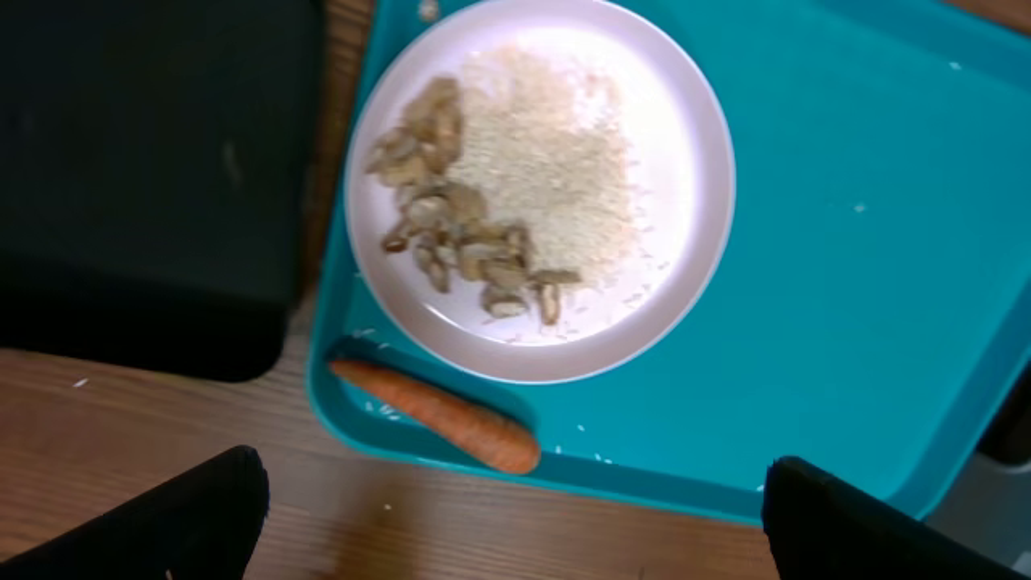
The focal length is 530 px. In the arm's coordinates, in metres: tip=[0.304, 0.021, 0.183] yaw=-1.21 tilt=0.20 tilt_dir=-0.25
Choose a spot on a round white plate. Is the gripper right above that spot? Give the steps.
Round white plate: at (621, 314)
Spot straight below the gripper: (476, 258)
Gap right in the picture ≈ 0.080 m
Gap up in the picture ≈ -0.037 m
Picture right, in the arm's axes = (cos(yaw), sin(yaw)) = (cos(-1.21), sin(-1.21)) = (0.353, -0.936)
Picture up, in the arm's axes = (-sin(yaw), cos(yaw)) = (0.936, 0.353)
Move = gap right * picture right + gap up * picture up = 0.080 * (0.353, -0.936) + (-0.037) * (0.936, 0.353) = (-0.006, -0.088) m
Goal = tip + move = (0.304, 0.021) + (-0.006, -0.088) = (0.298, -0.067) m
Distance to move = sqrt((-0.006)^2 + (-0.088)^2) = 0.088 m
Lined up (within 0.02 m)? 0.088 >= 0.02, so no
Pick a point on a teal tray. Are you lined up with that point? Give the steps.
Teal tray: at (843, 356)
Spot straight below the gripper: (476, 258)
Gap right in the picture ≈ 0.226 m
Gap up in the picture ≈ -0.070 m
Picture right, in the arm's axes = (cos(yaw), sin(yaw)) = (cos(-1.21), sin(-1.21)) = (0.353, -0.936)
Picture up, in the arm's axes = (-sin(yaw), cos(yaw)) = (0.936, 0.353)
Move = gap right * picture right + gap up * picture up = 0.226 * (0.353, -0.936) + (-0.070) * (0.936, 0.353) = (0.014, -0.236) m
Goal = tip + move = (0.304, 0.021) + (0.014, -0.236) = (0.318, -0.215) m
Distance to move = sqrt(0.014^2 + (-0.236)^2) = 0.236 m
Lined up (within 0.02 m)? 0.236 >= 0.02, so no
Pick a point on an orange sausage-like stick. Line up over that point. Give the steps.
Orange sausage-like stick: at (488, 435)
Spot straight below the gripper: (476, 258)
Gap right in the picture ≈ 0.006 m
Gap up in the picture ≈ -0.097 m
Picture right, in the arm's axes = (cos(yaw), sin(yaw)) = (cos(-1.21), sin(-1.21)) = (0.353, -0.936)
Picture up, in the arm's axes = (-sin(yaw), cos(yaw)) = (0.936, 0.353)
Move = gap right * picture right + gap up * picture up = 0.006 * (0.353, -0.936) + (-0.097) * (0.936, 0.353) = (-0.089, -0.040) m
Goal = tip + move = (0.304, 0.021) + (-0.089, -0.040) = (0.215, -0.019) m
Distance to move = sqrt((-0.089)^2 + (-0.040)^2) = 0.098 m
Lined up to begin with (within 0.02 m)? 0.098 >= 0.02, so no
